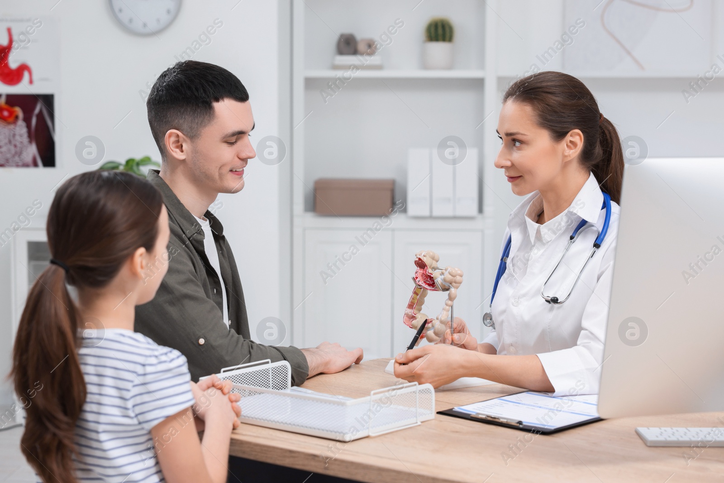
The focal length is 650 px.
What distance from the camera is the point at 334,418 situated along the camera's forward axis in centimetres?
112

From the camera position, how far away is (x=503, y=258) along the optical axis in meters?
1.83

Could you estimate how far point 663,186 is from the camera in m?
0.97

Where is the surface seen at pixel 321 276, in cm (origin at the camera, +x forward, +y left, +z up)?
(361, 23, -19)

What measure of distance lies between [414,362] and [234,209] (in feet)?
6.69

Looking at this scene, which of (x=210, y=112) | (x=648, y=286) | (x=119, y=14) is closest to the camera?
(x=648, y=286)

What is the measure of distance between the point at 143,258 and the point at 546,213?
45.4 inches

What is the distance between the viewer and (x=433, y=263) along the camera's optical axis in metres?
1.51

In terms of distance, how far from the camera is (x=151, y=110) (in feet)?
5.84

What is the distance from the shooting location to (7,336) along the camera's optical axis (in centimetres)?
346

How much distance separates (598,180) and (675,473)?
38.8 inches

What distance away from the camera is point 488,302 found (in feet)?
11.3

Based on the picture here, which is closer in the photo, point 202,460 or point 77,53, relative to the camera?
point 202,460

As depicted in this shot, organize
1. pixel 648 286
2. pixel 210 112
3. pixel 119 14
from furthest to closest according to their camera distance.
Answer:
pixel 119 14 > pixel 210 112 > pixel 648 286

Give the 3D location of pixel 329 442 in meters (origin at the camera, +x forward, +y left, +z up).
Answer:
(1.09, 0.05, -0.33)

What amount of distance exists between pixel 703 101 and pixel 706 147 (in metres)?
0.24

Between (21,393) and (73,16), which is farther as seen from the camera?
(73,16)

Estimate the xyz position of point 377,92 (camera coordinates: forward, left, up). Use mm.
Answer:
(3695, -88, 842)

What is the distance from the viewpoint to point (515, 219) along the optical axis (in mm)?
1854

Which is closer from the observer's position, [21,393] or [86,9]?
[21,393]

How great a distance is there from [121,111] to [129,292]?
2485 millimetres

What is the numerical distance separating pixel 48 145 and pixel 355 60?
168cm

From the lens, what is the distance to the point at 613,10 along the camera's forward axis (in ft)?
11.1
